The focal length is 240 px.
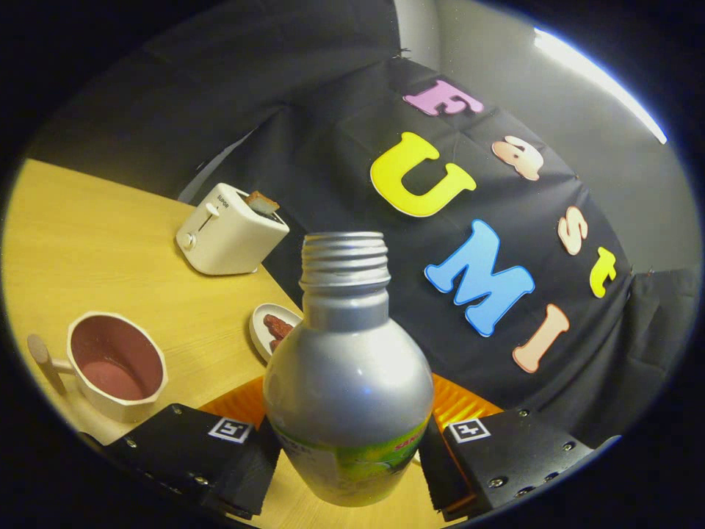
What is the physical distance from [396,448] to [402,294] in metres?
0.659

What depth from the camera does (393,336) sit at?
81 mm

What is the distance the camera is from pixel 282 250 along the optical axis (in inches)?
30.15

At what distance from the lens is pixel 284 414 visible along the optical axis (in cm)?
6.7

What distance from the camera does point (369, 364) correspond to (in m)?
0.070

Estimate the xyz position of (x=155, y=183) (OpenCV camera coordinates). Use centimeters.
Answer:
(-80.1, -39.5, 68.0)

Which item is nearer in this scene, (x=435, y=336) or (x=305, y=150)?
(x=435, y=336)

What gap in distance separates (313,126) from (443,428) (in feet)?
3.482

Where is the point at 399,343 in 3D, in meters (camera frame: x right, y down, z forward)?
(0.017, 0.032, 0.080)

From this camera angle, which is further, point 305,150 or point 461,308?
point 305,150

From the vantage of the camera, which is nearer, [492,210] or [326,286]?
[326,286]

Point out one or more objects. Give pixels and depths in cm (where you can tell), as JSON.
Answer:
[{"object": "juice bottle", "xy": [348, 382], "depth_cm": 6.6}, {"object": "wooden table", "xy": [93, 235]}, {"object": "white toaster", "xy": [230, 231], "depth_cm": 38.8}, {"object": "cream cup", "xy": [117, 365]}, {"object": "orange ribbed coaster", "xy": [459, 407], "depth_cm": 8.1}]

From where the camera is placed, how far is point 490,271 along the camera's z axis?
2.243 feet

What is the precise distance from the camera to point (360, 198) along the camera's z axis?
2.491 feet

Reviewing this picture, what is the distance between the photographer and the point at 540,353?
0.616 metres

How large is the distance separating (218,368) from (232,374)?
2.2 cm

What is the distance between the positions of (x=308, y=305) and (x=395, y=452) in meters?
0.076

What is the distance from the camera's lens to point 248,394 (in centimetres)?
9.2
